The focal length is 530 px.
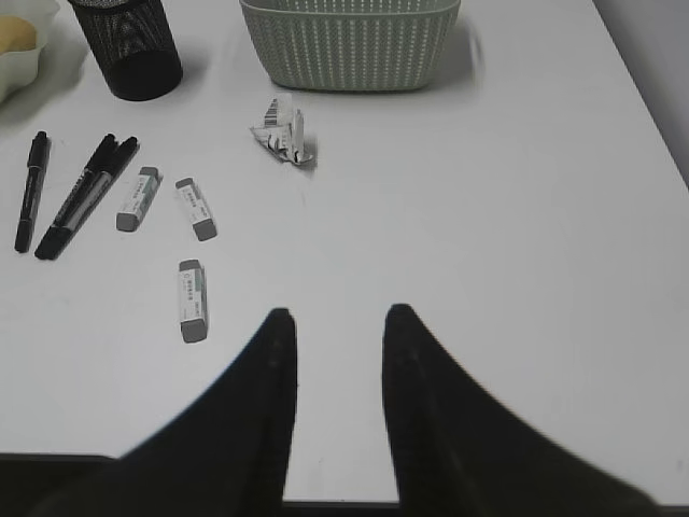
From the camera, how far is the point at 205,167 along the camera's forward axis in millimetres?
457

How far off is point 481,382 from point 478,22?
0.405 metres

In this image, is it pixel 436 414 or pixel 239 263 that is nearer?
pixel 436 414

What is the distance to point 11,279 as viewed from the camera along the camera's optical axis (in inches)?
15.50

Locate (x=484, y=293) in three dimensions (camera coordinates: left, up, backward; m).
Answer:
(-0.097, -0.038, -0.371)

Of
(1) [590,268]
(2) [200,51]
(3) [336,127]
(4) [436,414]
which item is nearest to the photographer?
(4) [436,414]

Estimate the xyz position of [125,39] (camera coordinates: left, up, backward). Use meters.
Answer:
(0.193, 0.174, -0.464)

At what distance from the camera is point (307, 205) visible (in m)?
0.426

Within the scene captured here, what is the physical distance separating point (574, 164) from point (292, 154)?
236 mm

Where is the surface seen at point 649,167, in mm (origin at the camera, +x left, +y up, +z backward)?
(-248, 58, -436)

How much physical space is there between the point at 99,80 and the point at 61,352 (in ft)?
0.983

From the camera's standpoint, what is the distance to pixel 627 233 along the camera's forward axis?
39.7 cm

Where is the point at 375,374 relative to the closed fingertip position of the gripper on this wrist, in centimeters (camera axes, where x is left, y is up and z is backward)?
(-1.9, -6.1, -21.8)

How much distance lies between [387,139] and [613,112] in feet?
0.672

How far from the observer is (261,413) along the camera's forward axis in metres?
0.077

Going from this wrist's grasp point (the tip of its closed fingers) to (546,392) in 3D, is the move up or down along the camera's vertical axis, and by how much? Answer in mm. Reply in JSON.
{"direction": "down", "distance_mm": 69}

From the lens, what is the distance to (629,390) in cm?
32.7

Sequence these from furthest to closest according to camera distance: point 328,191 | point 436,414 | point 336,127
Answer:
point 336,127, point 328,191, point 436,414

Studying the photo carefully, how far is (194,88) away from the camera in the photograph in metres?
0.521

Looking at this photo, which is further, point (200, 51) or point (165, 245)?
point (200, 51)

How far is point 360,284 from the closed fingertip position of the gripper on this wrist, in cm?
25.8

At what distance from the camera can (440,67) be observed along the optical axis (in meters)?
0.528

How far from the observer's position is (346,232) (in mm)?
408

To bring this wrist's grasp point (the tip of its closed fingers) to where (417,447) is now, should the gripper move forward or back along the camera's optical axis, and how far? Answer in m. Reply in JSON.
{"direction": "back", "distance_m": 0.038}

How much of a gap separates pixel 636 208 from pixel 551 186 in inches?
2.51
